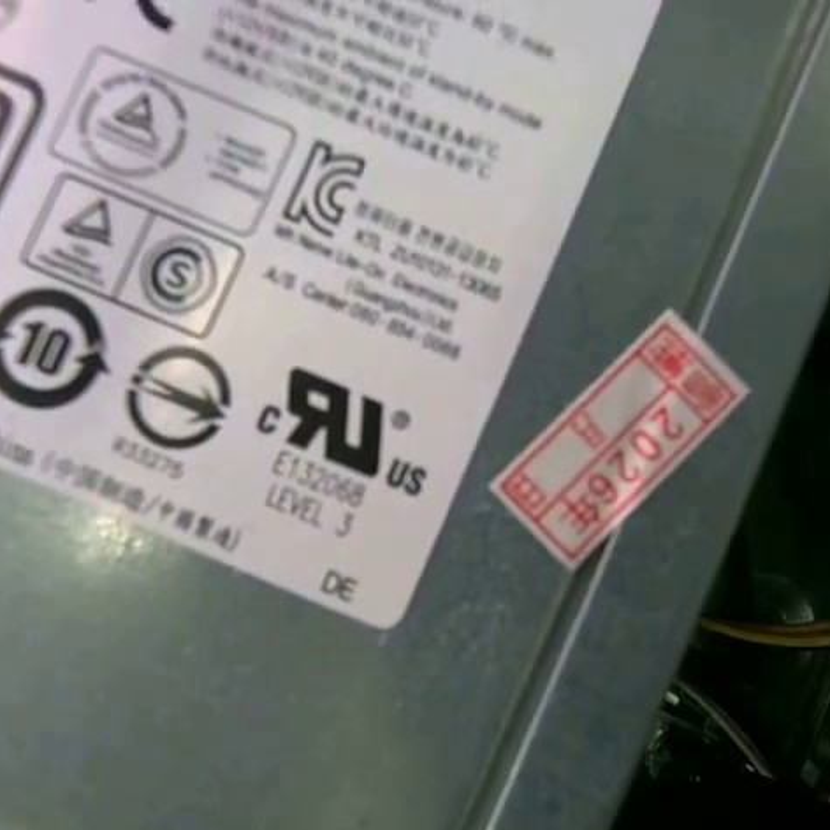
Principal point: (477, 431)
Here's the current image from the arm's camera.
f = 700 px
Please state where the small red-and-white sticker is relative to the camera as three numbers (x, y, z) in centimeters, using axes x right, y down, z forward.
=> (0.8, 0.0, 4.1)
